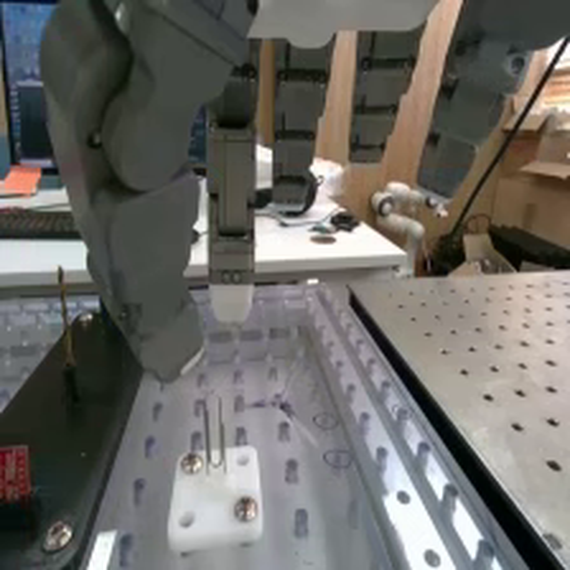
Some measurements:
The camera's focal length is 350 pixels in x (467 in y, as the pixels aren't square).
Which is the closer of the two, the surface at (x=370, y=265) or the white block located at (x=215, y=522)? the white block located at (x=215, y=522)
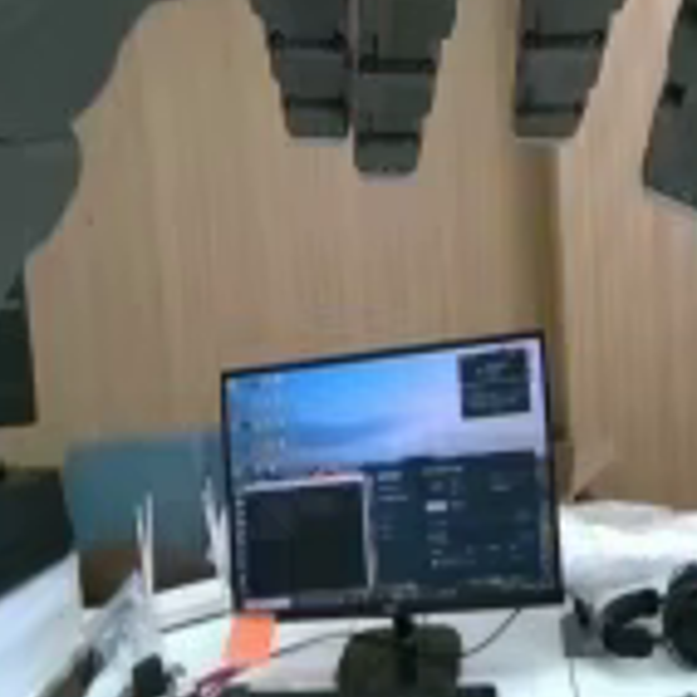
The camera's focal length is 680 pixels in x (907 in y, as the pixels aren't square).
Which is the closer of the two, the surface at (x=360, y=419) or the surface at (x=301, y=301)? the surface at (x=360, y=419)
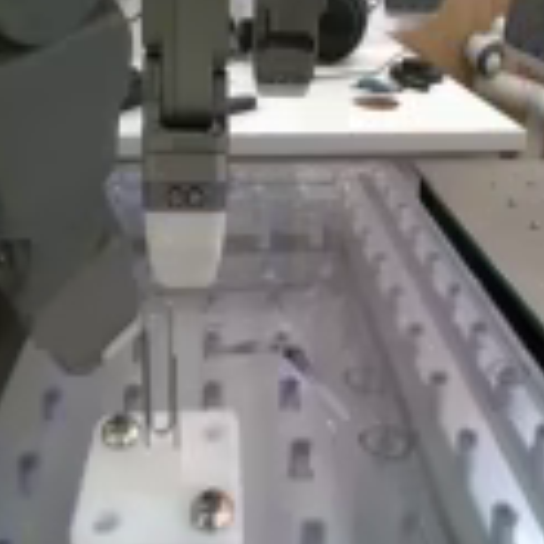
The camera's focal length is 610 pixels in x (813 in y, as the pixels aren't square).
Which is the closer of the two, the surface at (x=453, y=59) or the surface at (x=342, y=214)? the surface at (x=342, y=214)
